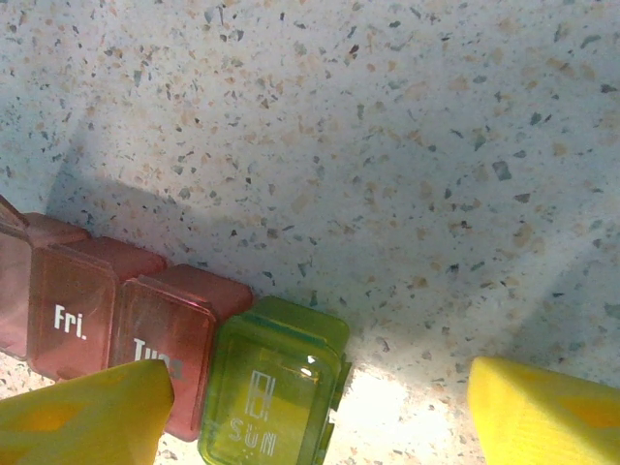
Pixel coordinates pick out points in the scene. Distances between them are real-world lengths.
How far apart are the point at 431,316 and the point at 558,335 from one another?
0.094ft

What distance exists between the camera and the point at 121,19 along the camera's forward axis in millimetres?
107

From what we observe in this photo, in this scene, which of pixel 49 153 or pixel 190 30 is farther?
pixel 49 153

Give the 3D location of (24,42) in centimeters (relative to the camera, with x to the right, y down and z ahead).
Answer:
(-8.9, -6.1, 11.7)

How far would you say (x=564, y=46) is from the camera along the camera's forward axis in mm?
79

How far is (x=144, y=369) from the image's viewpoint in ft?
0.272

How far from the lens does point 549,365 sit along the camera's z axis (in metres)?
0.090

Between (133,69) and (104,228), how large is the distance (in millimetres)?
49

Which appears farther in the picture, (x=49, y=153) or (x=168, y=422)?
(x=49, y=153)

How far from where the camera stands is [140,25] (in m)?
0.105

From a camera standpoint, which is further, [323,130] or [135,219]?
[135,219]

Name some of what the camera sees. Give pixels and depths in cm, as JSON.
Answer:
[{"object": "counter", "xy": [387, 145], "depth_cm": 9.2}]

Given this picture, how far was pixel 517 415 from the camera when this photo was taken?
0.072 metres

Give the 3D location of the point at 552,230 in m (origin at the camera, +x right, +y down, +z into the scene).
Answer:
(0.055, -0.001, 0.085)

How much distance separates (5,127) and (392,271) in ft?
0.439

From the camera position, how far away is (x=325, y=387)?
0.082 m

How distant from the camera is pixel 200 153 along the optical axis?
10.7 centimetres

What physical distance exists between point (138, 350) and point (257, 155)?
58mm
